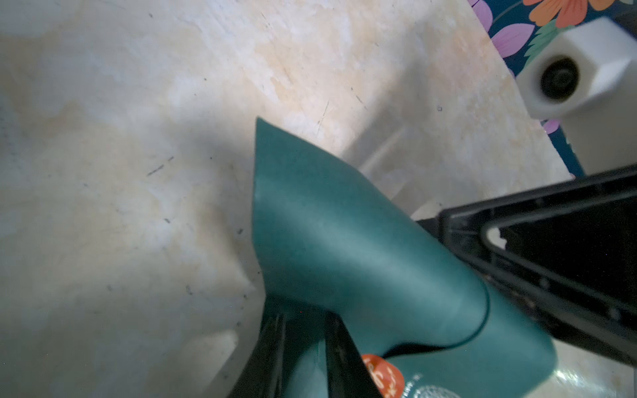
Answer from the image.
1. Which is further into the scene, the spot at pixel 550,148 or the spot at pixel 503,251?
The spot at pixel 550,148.
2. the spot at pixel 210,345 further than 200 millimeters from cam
No.
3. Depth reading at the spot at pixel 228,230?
Approx. 93 millimeters.
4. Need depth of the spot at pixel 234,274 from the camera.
Approx. 91 millimeters.
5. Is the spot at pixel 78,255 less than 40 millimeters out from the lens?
No.
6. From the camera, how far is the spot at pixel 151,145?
Approx. 87 millimeters.
